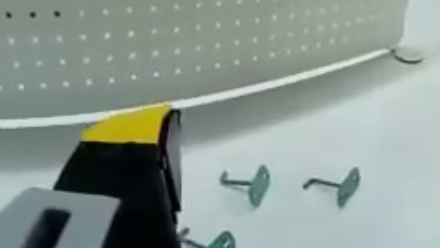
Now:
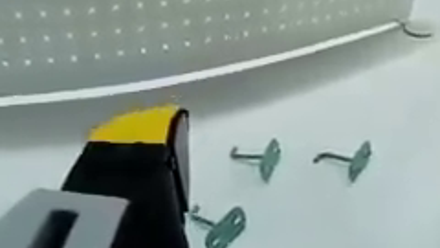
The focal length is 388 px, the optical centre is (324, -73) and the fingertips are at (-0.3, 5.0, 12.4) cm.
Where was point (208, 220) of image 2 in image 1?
[198, 244]
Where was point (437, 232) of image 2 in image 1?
out of view
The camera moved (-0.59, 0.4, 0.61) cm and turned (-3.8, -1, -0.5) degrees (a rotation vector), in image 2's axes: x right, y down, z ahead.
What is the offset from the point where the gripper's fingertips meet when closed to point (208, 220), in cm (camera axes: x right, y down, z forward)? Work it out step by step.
Match in image 1: (198, 244)
Lens distortion: too large to triangulate
Estimated depth ≈ 21.4 cm
Right of the camera ≈ -8.5 cm
Down from the camera ≈ 21.3 cm
From the fingertips = (right, down, depth) − fingertips = (-8.5, 21.3, 21.4) − (-0.3, 5.0, 12.4) = (-8.2, 16.3, 9.0) cm
Is that point where the fingertips would close? no
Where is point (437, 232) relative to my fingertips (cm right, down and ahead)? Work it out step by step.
Match in image 1: out of view, so can't triangulate
Estimated depth ≈ 22.2 cm
Right of the camera ≈ 8.7 cm
Down from the camera ≈ 23.5 cm
From the fingertips = (right, down, depth) − fingertips = (8.7, 23.5, 22.2) − (-0.3, 5.0, 12.4) = (9.0, 18.5, 9.8) cm
Is that point where the fingertips would close? no
